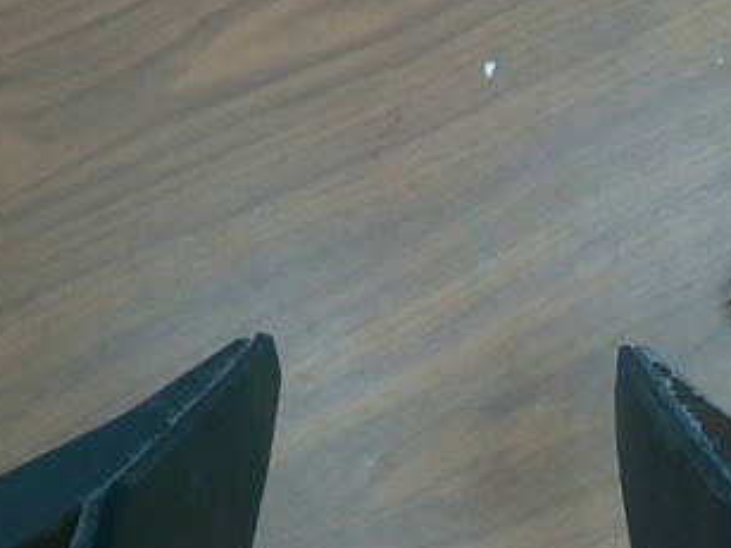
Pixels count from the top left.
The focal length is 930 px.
Q1. What depth would a depth sensor at the camera report for the spot at (560,310)?
A1. 339mm

Q2. What depth would a depth sensor at the camera report for the spot at (386,234)?
A2. 351mm

Q3. Find out if the spot at (163,272) is farther than 250mm from the camera
A3. yes

Q4. depth from camera for the spot at (298,120)
A4. 359mm

Q5. Is the spot at (665,299) more than 170mm from where the picture was taken?
A5. yes

Q6. how far apart the spot at (163,272) and the spot at (682,368)
A6. 197mm

